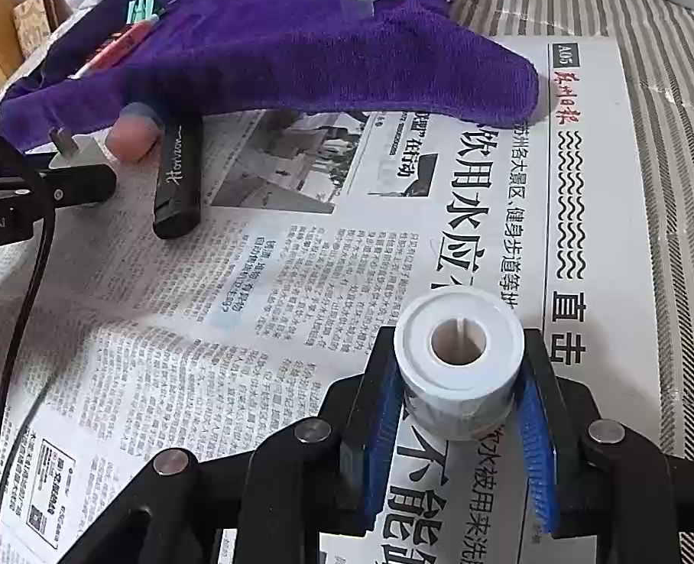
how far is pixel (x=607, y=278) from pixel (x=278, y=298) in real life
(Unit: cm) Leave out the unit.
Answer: 10.9
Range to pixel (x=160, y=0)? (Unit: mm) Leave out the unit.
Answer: 367
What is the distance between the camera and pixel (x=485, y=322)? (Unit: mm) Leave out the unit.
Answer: 102
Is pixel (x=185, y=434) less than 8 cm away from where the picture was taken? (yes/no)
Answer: no
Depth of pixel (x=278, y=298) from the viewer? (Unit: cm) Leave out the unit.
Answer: 16.3
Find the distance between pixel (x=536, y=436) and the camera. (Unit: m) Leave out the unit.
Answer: 0.080
